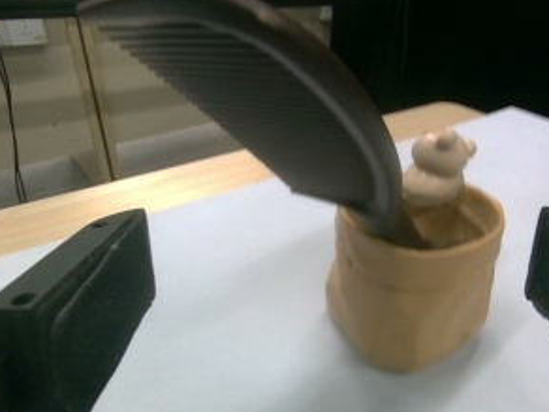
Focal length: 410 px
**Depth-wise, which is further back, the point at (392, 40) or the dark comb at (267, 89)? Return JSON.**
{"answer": "point at (392, 40)"}

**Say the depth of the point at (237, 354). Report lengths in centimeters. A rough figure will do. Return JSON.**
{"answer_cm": 21}

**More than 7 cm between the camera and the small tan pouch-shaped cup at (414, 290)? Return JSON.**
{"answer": true}

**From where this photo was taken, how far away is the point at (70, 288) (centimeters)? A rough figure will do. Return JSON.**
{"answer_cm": 7}

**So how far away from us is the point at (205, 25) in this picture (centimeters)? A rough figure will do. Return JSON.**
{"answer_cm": 7}

